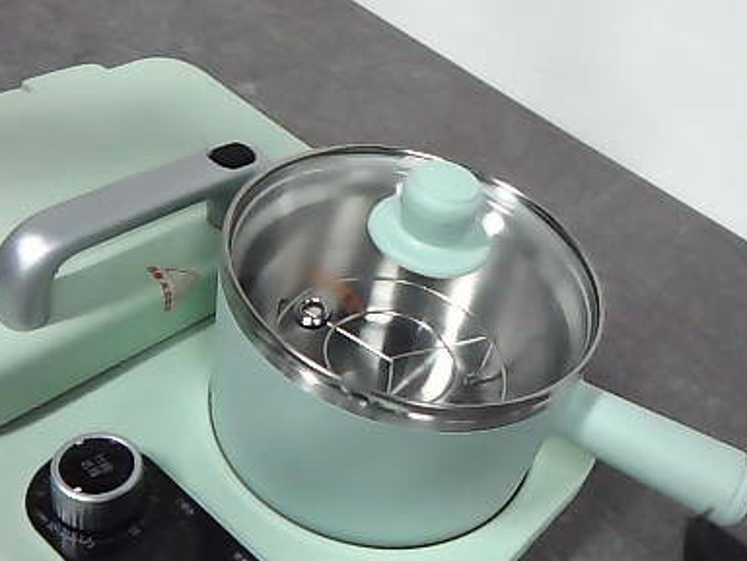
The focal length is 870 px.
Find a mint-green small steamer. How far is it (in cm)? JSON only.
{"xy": [356, 410], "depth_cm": 30.8}
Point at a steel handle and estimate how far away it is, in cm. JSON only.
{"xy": [49, 236], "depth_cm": 34.4}
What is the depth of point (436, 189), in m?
0.33
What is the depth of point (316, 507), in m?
0.35
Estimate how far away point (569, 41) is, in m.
0.74
